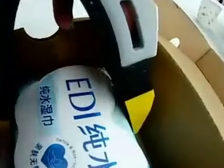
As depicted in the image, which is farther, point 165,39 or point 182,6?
point 182,6

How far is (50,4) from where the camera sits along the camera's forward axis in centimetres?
34.2

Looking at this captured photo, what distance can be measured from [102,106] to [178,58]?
0.231 feet

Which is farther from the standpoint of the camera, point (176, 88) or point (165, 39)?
point (165, 39)

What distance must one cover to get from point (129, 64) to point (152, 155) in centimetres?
8.0

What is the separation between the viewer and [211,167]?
0.233 feet

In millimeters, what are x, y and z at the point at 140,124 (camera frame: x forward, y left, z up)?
(114, -21, -29)

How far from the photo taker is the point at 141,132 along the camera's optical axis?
135mm

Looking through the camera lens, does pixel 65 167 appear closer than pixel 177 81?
Yes

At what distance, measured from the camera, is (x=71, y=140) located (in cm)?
8.4

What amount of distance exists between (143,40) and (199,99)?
4.6 cm

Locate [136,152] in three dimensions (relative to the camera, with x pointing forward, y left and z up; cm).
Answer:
(8.9, -1.6, -4.0)

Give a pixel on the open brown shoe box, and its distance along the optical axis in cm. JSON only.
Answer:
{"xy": [189, 138], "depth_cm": 8.9}

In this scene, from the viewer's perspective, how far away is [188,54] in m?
0.207

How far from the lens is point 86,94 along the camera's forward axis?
0.354 ft

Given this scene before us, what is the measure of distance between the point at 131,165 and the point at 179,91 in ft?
0.177

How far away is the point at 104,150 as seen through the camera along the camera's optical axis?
0.274 feet

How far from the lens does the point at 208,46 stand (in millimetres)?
211
